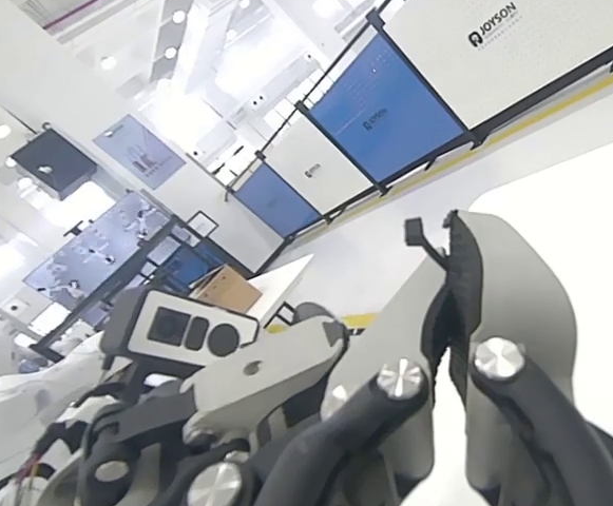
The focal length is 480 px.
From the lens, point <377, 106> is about 3.57 meters away.
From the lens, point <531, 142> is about 2.43 meters away.
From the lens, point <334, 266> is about 3.85 meters away.
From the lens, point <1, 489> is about 1.35 meters away.
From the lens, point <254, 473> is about 0.08 meters away.
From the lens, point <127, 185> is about 4.63 meters away.
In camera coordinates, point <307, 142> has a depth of 4.42 meters.
